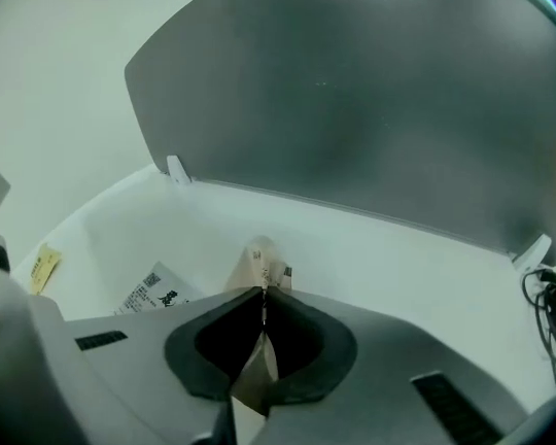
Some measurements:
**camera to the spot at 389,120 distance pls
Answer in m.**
approximately 0.092 m

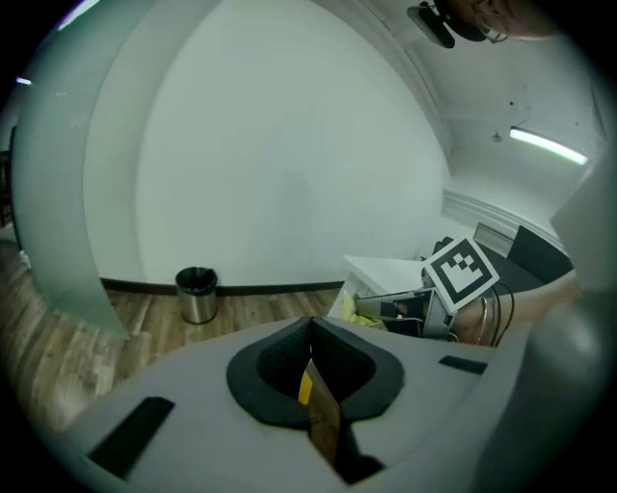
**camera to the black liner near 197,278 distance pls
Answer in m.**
approximately 0.783 m

